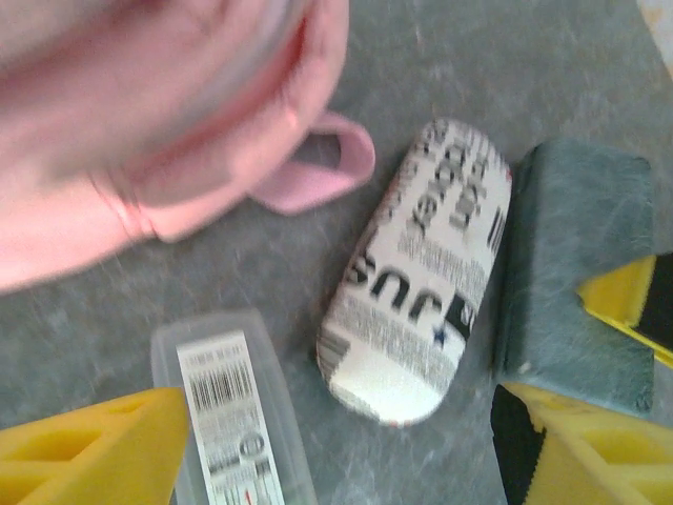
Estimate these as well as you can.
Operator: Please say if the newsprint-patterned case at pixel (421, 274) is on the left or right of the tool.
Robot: Right
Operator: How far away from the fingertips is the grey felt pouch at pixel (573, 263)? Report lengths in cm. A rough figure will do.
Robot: 19 cm
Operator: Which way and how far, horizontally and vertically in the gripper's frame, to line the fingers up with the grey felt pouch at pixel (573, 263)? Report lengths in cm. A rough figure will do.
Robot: 13 cm to the right and 3 cm down
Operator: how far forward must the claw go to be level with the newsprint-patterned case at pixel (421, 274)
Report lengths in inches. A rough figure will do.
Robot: 3 in
